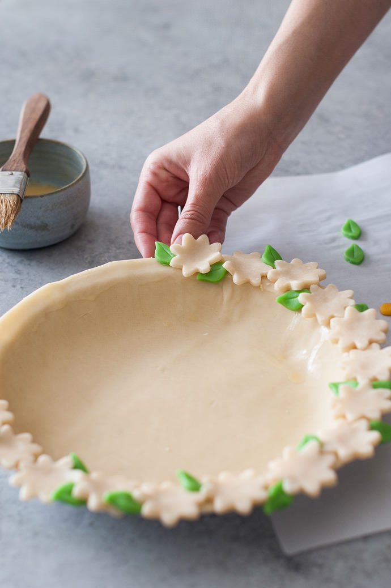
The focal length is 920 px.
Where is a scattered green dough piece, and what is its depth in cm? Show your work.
Position in the image: (123, 501)
Edges: (103, 494), (140, 509)
Size in pixels = sqrt((140 - 103)^2 + (509 - 494)^2) = 40 px
Physical size ≈ 2.3 cm
Distance = focal length * physical size / size in pixels = 920 * 2.3 / 40 = 52.9 cm
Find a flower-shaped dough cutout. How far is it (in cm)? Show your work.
Position in the image: (45, 477)
Edges: (12, 485), (80, 469)
Size in pixels = sqrt((80 - 12)^2 + (485 - 469)^2) = 70 px
Physical size ≈ 4.2 cm
Distance = focal length * physical size / size in pixels = 920 * 4.2 / 70 = 55.2 cm
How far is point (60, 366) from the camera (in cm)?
63.9
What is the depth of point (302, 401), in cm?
61.8
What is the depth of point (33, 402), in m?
0.612
